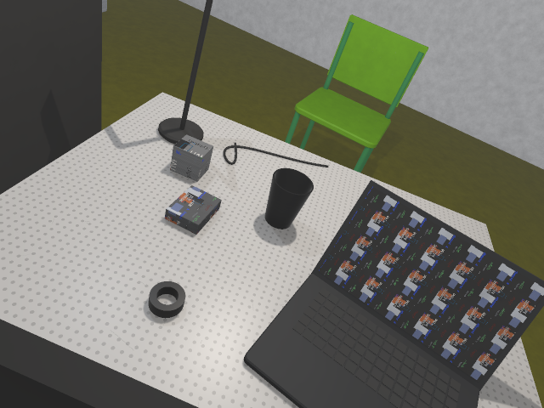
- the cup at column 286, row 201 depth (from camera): 71.9 cm
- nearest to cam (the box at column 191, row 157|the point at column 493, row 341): the point at column 493, row 341
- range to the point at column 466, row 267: 61.6 cm
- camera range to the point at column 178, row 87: 263.5 cm
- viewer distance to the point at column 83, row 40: 98.6 cm
